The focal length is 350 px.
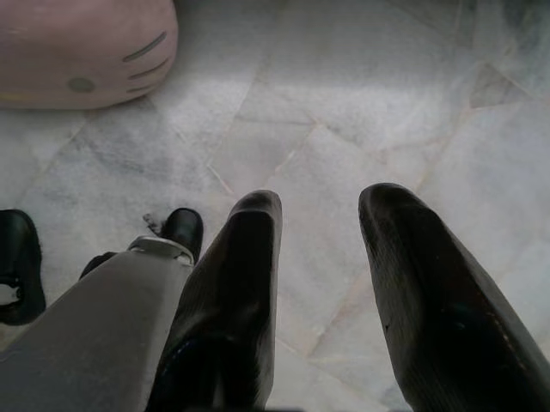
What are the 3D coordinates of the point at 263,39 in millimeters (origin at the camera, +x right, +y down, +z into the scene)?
(-19, -300, 639)

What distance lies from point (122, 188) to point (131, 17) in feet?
1.009

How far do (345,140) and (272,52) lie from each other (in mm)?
212

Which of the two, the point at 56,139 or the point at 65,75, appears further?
the point at 56,139

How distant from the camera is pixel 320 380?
676 millimetres

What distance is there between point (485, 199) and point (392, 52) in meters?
0.353

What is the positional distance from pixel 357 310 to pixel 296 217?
22.1 centimetres

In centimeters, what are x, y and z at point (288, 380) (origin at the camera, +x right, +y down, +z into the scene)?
(2.9, 35.0, 66.8)

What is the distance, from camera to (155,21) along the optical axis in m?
0.441

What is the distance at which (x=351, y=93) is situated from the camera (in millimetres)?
676

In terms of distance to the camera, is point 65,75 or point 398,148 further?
point 398,148

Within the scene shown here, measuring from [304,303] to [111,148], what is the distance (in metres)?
0.456

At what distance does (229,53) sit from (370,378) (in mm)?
689

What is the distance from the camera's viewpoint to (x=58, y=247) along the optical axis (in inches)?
24.05

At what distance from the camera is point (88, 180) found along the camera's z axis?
0.612m

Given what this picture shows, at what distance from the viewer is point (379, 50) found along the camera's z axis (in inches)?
26.78

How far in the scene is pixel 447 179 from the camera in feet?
2.259

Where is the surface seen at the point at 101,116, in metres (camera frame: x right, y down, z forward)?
(-0.303, -0.149, 0.609)

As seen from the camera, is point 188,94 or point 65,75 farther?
point 188,94

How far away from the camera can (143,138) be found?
24.46 inches

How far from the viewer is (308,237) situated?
65.7 cm
